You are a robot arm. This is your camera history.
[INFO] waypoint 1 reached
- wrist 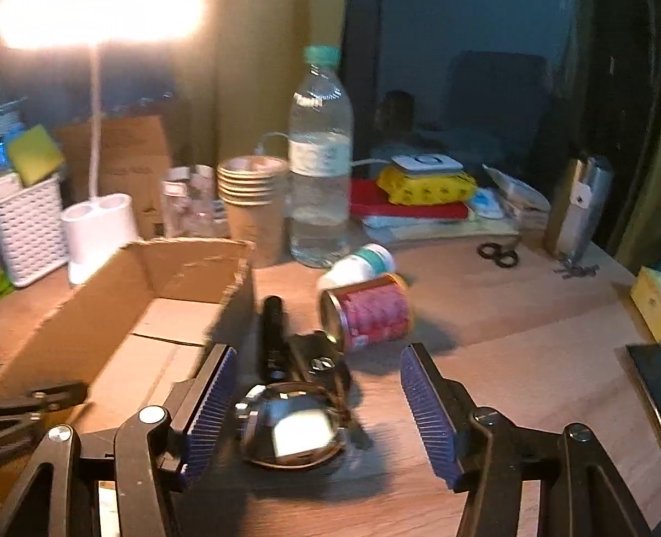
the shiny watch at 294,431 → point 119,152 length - 36.0 centimetres
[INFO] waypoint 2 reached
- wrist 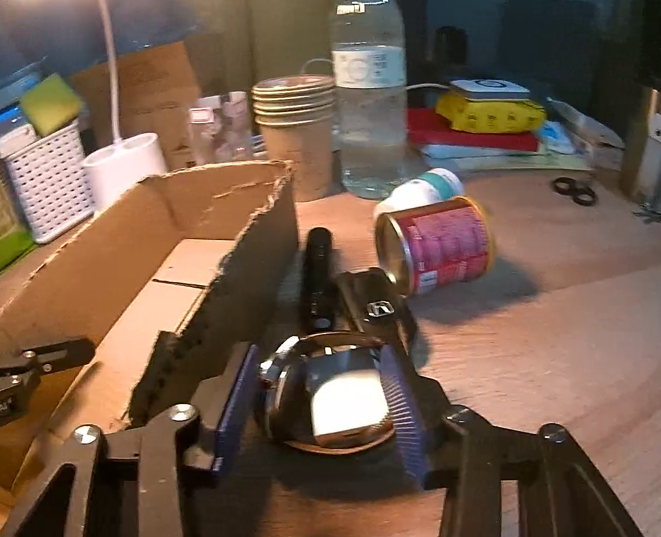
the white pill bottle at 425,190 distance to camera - 24.4 centimetres
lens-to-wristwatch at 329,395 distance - 14.2 centimetres
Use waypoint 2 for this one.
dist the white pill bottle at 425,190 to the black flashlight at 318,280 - 10.9 centimetres
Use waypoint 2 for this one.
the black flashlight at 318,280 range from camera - 21.0 centimetres
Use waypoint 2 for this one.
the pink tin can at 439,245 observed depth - 18.2 centimetres
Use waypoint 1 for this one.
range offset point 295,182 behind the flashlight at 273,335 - 7.0 centimetres
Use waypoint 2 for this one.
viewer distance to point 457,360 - 17.5 centimetres
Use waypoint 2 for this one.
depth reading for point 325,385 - 14.5 centimetres
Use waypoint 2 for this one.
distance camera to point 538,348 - 17.3 centimetres
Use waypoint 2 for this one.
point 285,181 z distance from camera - 20.2 centimetres
